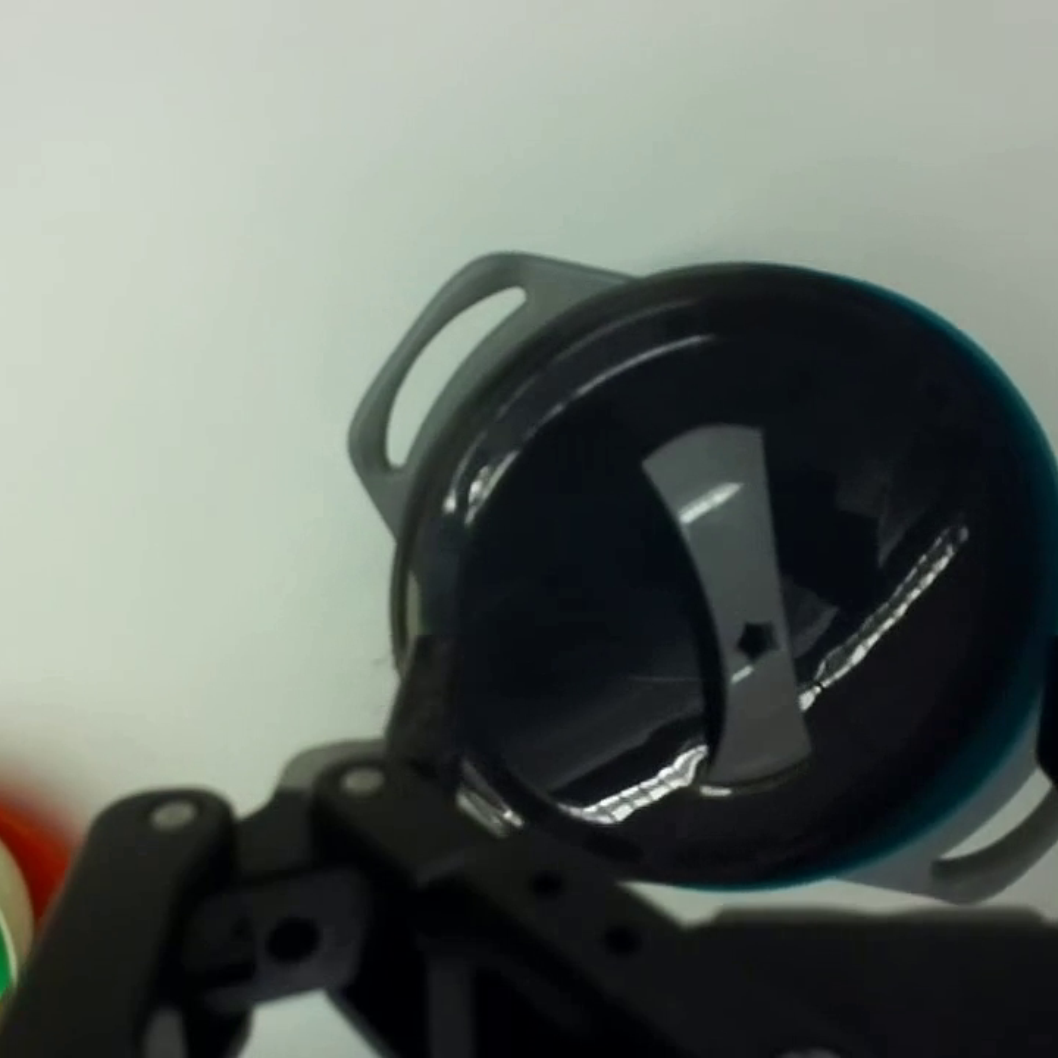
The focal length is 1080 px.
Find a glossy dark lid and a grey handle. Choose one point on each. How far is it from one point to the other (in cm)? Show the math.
Glossy dark lid: at (733, 384), depth ≈ 17.1 cm
Grey handle: at (557, 284), depth ≈ 17.3 cm
Difference in the image plane ≈ 3.2 cm
Depth difference = 17.3 − 17.1 = 0.2 cm
Straight-line distance = √(difference in the image plane² + depth difference²) = √(3.2² + 0.2²) = 3.2 cm
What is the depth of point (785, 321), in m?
0.172
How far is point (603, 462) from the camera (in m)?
0.171
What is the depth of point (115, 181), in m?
0.250
